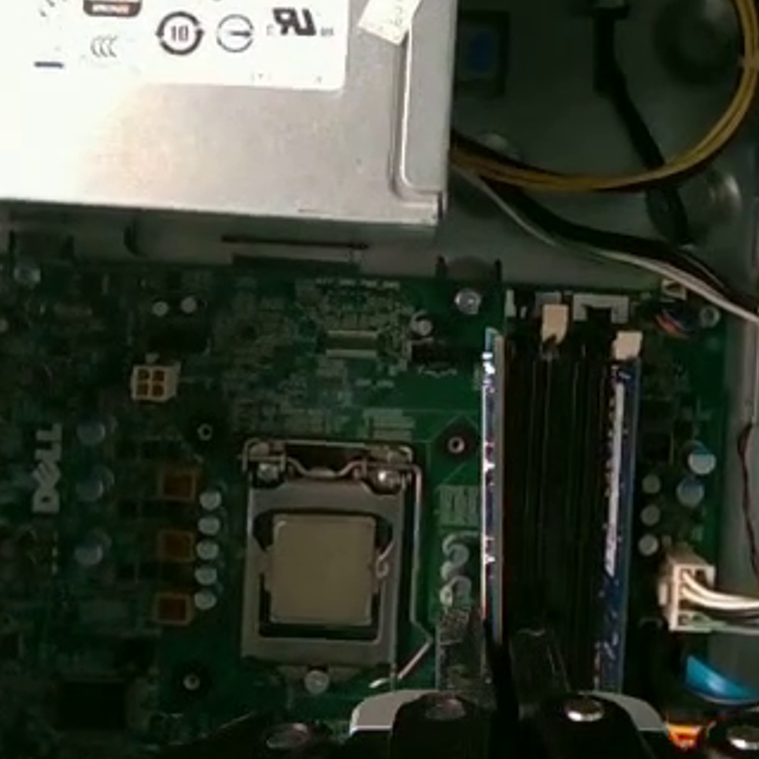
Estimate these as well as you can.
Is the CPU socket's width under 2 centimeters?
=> no
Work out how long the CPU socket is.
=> 6.5 centimeters
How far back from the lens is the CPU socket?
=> 27.8 centimeters
